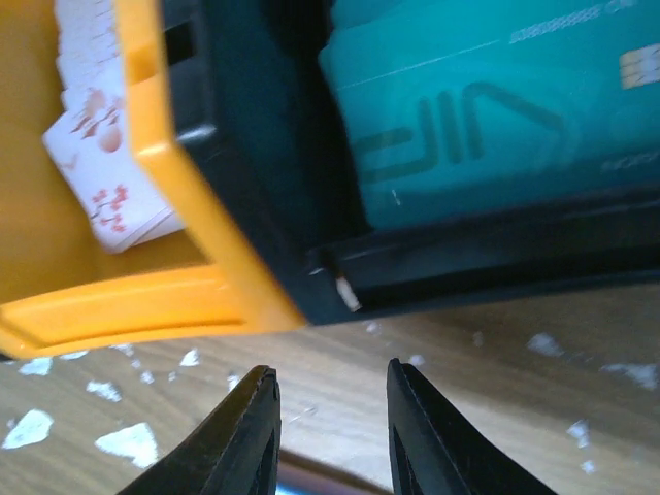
Operator: Do you think the point at (x=53, y=275) or the point at (x=146, y=105) is closer to the camera?
Robot: The point at (x=146, y=105).
Operator: Along the viewing direction, how far away is the point at (x=583, y=136)?
Robot: 10.2 centimeters.
Operator: what depth is the point at (x=597, y=212) at
Robot: 7.8 centimeters.
Operator: Is the point at (x=85, y=112) more in the foreground than the point at (x=398, y=306)?
Robot: No.
Operator: Could you estimate how far the point at (x=593, y=105) is from the camera?
Robot: 10.0 centimeters.
